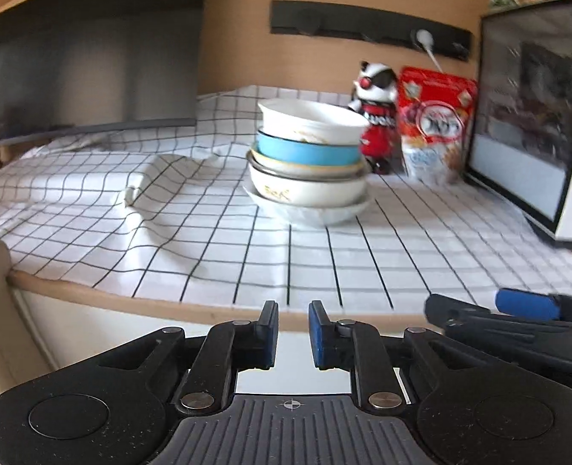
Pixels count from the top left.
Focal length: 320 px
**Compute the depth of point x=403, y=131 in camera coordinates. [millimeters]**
619 millimeters

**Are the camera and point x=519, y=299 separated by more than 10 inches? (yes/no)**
no

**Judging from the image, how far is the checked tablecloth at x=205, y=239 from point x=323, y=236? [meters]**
0.145 meters

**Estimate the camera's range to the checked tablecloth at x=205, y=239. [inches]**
14.8 inches

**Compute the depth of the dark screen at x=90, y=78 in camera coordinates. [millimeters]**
587 millimeters

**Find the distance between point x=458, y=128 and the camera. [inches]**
24.7 inches

